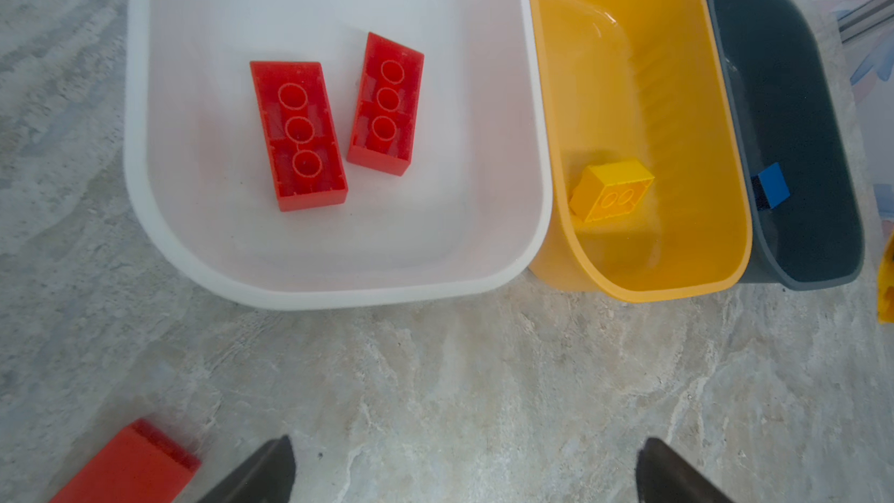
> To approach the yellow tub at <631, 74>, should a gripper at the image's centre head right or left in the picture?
right
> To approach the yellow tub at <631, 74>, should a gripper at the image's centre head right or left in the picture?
right
